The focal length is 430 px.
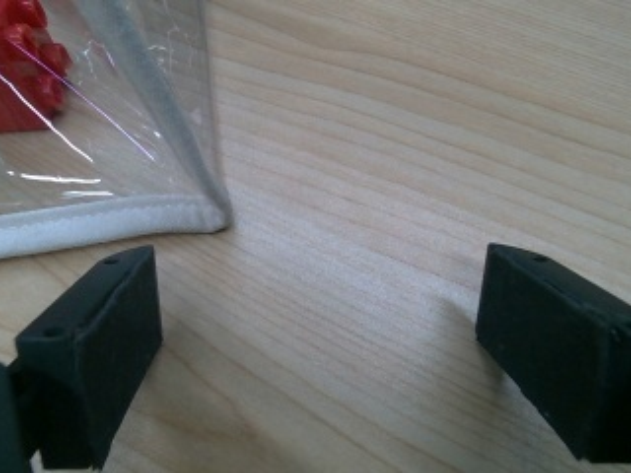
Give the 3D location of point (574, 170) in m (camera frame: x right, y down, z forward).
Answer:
(0.078, -0.020, 0.135)

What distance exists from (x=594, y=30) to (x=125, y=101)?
0.17 m

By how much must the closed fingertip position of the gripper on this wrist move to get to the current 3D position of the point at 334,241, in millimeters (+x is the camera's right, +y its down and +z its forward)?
(5, -5, 5)

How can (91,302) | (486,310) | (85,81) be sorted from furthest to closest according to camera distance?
(85,81), (486,310), (91,302)

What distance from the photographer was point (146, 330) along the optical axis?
0.08 meters

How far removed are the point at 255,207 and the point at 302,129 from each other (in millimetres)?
33

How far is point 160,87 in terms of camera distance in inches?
3.12

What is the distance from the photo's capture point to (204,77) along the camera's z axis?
14.4 centimetres

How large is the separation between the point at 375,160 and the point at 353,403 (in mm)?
70

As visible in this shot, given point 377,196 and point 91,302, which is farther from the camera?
point 377,196

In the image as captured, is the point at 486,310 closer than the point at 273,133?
Yes

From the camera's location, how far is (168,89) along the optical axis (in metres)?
0.08

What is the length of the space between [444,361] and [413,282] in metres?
0.02

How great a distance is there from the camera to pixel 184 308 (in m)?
0.10

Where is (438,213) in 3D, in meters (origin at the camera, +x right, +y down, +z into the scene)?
(0.034, -0.006, 0.124)

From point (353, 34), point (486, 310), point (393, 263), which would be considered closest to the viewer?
point (486, 310)

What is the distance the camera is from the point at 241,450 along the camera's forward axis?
0.297 ft

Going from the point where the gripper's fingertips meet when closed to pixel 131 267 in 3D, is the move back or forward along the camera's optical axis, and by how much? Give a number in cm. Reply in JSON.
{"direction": "back", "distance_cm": 3.9}

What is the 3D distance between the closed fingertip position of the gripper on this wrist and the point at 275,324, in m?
0.02

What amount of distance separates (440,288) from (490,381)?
0.079 feet

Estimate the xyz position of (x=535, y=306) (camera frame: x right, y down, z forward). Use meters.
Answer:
(0.038, 0.012, 0.077)

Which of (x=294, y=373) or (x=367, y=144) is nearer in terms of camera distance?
(x=294, y=373)

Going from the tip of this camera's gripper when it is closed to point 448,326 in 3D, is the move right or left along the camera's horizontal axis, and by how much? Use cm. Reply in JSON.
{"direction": "right", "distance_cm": 3.2}

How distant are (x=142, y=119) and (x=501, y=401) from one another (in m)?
0.13

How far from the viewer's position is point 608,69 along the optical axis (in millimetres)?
159

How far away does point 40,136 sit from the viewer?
0.13 metres

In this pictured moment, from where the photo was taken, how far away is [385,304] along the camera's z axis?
110 millimetres
